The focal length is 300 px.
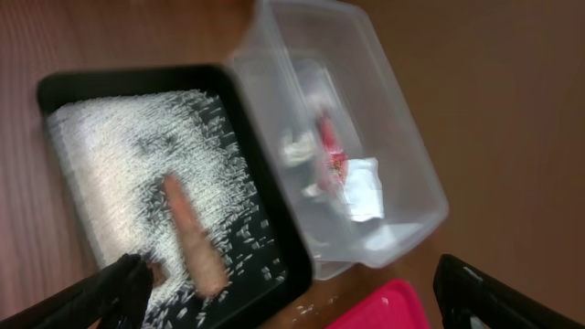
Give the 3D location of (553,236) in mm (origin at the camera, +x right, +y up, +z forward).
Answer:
(385, -105, 433)

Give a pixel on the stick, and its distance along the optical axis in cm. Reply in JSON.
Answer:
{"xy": [194, 239], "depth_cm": 27.3}

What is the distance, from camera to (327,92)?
0.48 m

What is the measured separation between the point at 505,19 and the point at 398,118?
21.5cm

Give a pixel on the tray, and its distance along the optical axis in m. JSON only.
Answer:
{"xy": [244, 121], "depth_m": 0.353}

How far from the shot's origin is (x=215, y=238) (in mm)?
310

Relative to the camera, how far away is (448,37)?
47.9cm

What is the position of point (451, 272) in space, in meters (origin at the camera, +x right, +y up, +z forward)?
(0.046, -0.031, 0.086)

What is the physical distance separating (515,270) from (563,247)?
0.256 feet

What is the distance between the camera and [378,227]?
438mm

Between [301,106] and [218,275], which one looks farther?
[301,106]

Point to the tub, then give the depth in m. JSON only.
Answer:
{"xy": [401, 155], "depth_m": 0.424}

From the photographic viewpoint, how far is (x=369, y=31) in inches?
16.68

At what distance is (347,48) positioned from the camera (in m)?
0.44

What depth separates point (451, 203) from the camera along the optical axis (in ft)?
1.74

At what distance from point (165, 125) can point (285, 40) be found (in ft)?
0.71

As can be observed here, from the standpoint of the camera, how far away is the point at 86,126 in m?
0.27

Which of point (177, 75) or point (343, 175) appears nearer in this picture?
point (177, 75)

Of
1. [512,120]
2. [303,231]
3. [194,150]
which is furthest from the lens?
[512,120]

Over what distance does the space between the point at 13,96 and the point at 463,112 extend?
57.3 cm
